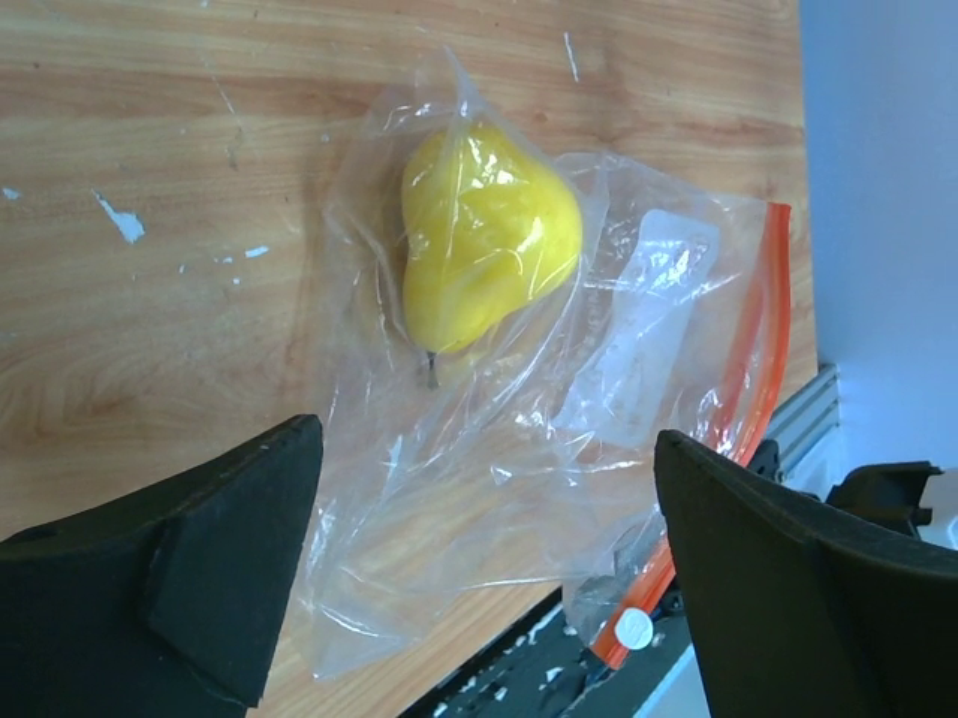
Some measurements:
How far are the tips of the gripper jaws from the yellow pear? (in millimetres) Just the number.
95
